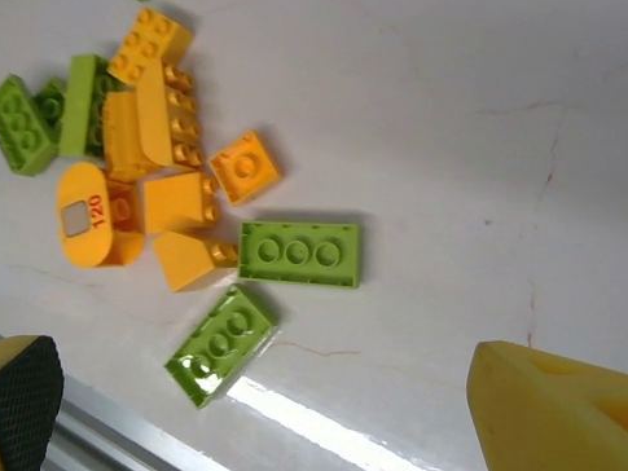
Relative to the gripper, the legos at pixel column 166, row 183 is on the left.
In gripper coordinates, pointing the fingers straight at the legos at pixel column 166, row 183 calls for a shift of 5.5 centimeters left and 6.1 centimeters down.
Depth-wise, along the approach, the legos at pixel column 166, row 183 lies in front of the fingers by 19.4 centimeters.
